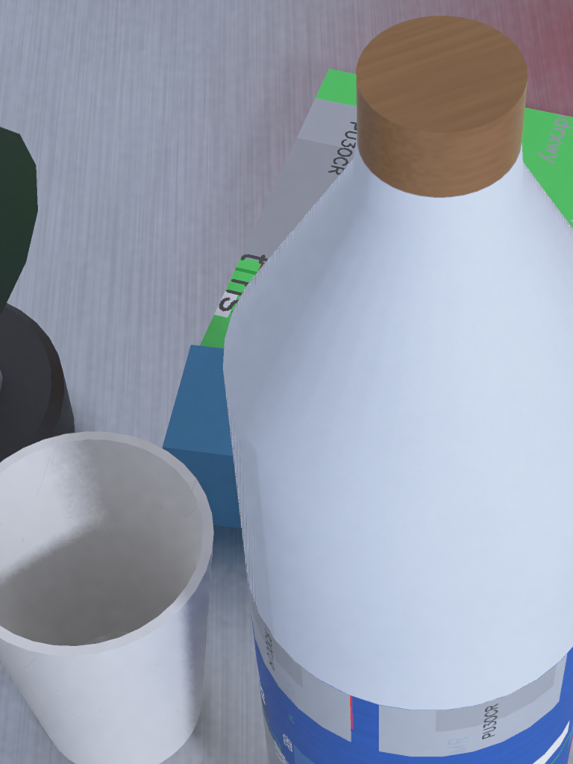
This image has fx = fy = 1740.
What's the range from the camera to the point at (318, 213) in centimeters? 33.8
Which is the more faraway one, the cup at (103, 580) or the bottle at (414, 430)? cup
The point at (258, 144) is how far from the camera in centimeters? 73.5
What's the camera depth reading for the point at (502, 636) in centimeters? 37.9
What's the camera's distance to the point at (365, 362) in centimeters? 32.9
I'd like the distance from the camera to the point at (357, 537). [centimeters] 34.9
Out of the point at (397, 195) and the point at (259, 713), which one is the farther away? point at (259, 713)
